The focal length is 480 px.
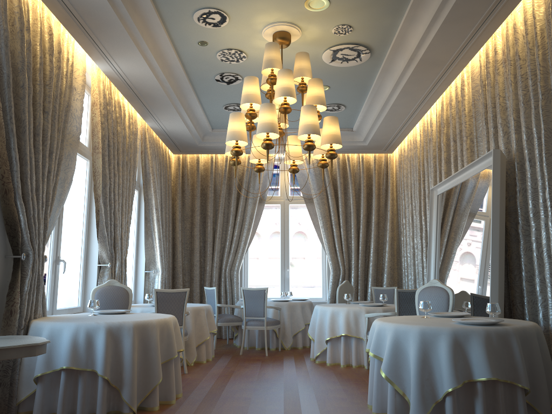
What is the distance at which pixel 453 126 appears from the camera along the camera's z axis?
7187 mm

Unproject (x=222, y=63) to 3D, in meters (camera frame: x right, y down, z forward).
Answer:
(-0.77, -2.07, 6.93)

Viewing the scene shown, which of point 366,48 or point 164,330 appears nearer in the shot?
point 164,330

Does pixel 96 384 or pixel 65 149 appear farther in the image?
pixel 65 149

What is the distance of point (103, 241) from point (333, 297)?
204 inches

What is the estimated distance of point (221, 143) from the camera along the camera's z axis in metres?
10.1

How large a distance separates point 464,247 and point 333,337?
2.28 metres

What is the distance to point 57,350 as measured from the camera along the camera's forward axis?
433 cm

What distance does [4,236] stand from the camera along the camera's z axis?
4624 mm

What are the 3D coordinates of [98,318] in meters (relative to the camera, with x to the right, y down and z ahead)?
(-1.74, 1.10, 4.69)

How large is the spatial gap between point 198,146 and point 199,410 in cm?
664

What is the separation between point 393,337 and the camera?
165 inches

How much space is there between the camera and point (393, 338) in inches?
164

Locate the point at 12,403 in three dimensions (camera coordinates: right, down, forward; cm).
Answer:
(-237, 177, 430)

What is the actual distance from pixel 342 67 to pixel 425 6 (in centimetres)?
183

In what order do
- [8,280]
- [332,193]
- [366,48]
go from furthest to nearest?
[332,193], [366,48], [8,280]

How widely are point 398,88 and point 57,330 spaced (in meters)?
5.65

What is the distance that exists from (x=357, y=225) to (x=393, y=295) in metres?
2.03

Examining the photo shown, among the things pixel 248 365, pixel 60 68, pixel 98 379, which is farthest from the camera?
pixel 248 365

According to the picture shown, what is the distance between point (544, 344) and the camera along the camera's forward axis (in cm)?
412

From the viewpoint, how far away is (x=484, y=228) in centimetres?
544

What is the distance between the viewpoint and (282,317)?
869cm

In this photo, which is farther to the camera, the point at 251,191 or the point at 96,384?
the point at 251,191
